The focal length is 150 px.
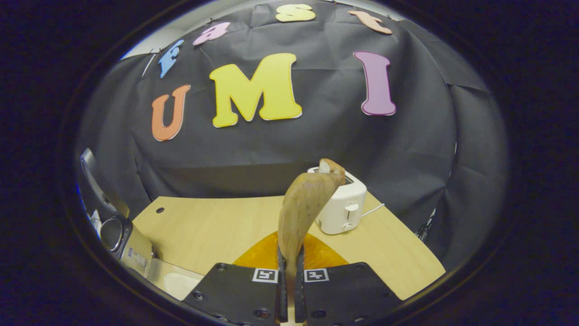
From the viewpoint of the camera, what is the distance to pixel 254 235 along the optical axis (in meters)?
0.431

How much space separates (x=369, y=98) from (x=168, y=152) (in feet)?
3.176

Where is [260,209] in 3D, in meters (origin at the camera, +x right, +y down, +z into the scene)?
(-0.106, 0.146, 0.567)

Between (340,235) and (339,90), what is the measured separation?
1.756 ft

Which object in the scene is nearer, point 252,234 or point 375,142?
point 252,234

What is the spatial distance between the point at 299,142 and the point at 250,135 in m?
0.189

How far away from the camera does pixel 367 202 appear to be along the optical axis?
1.724ft

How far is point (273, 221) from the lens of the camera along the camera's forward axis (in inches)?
19.50

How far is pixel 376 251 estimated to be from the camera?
0.303 m

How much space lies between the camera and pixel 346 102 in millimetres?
432

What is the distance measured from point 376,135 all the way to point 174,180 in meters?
1.032

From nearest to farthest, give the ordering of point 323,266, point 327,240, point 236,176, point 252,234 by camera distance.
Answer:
point 323,266
point 327,240
point 252,234
point 236,176

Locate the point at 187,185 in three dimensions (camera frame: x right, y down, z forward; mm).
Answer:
(-551, 52, 682)

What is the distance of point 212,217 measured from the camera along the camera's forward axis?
1.722 feet

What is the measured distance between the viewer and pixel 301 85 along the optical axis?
433 mm

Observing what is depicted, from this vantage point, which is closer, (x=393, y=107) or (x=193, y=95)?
(x=393, y=107)

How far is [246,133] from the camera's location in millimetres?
540

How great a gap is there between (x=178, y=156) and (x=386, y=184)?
1.008m

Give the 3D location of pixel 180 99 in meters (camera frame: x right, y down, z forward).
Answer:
(-0.539, -0.439, 0.502)

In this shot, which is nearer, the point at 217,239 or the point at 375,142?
the point at 217,239

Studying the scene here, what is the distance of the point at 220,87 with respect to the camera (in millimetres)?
467

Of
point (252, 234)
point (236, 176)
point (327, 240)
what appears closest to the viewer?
point (327, 240)

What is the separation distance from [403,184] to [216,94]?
0.935m
